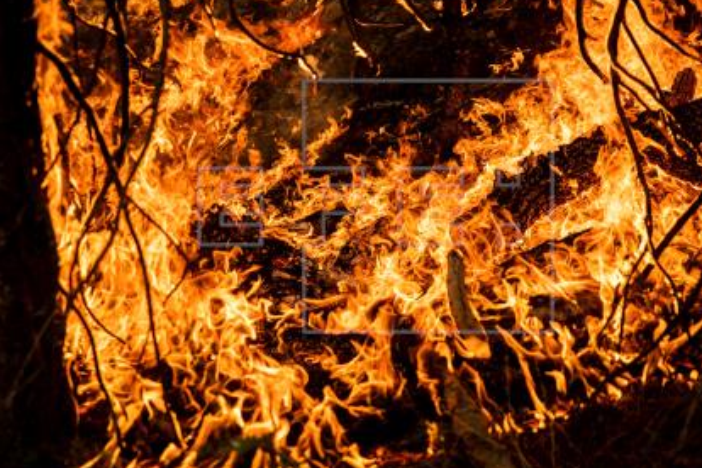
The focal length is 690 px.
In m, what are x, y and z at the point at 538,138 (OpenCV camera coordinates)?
(1.39, -0.71, 5.12)

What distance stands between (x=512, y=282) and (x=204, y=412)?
6.84 ft

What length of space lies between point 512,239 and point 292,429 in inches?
112

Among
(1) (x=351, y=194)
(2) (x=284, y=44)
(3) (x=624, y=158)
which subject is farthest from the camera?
(2) (x=284, y=44)

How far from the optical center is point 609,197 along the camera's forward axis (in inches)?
147

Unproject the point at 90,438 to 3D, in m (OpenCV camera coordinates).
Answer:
(-1.03, 0.81, 2.76)

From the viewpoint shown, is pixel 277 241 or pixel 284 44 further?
pixel 284 44

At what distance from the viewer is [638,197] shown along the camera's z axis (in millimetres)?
3692

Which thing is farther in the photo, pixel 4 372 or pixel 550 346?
pixel 550 346

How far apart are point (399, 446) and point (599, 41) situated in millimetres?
2923

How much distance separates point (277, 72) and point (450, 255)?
7.29 meters

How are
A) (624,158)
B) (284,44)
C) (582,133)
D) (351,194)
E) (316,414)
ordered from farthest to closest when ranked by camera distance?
(284,44) → (351,194) → (582,133) → (624,158) → (316,414)

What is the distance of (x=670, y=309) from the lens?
338 centimetres

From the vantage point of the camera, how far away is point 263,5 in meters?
8.92

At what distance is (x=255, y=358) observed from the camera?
368 cm

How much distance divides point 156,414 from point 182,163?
186cm

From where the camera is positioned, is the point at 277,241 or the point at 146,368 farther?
the point at 277,241

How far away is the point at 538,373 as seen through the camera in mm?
3309

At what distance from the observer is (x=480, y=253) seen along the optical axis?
15.2 ft

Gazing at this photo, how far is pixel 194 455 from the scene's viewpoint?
2.62 m

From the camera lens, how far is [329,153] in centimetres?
811

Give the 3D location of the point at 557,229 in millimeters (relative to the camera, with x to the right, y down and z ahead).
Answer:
(1249, -27, 4217)

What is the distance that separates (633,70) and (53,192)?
3546mm
